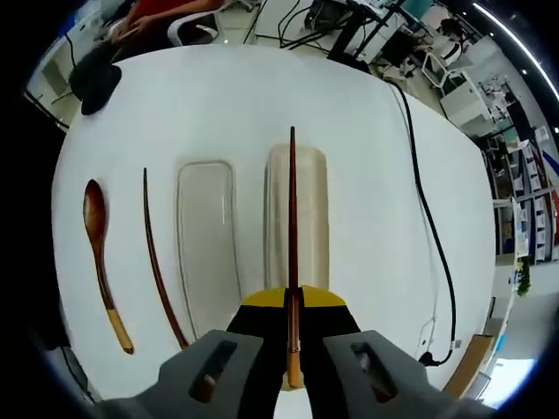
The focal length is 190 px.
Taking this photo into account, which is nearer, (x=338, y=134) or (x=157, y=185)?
(x=157, y=185)

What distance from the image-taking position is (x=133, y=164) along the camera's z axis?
145 millimetres

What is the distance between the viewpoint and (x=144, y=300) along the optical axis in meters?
0.126

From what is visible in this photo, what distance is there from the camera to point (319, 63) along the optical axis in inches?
8.76

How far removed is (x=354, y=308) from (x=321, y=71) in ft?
1.046

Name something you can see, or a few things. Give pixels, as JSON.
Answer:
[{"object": "wooden spoon", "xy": [99, 254]}, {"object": "cable", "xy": [427, 203]}, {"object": "dark wooden chopstick", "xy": [292, 210]}, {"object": "clear lid", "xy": [207, 245]}, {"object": "black mouse", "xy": [93, 85]}]

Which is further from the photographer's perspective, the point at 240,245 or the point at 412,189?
the point at 412,189

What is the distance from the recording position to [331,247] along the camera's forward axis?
0.175 metres

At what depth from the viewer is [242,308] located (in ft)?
0.268

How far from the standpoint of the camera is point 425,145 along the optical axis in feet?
0.811

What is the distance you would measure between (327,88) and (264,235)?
211mm

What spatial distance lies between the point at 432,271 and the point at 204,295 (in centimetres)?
30.6

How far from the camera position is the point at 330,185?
186 mm

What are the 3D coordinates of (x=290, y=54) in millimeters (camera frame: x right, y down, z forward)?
(13, -238, 213)

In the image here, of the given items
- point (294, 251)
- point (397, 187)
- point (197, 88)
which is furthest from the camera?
point (397, 187)

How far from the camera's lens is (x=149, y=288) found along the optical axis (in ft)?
0.428

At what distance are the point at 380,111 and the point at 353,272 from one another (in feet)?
0.781

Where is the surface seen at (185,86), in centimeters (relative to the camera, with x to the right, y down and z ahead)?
(-11.7, -14.7, 17.0)
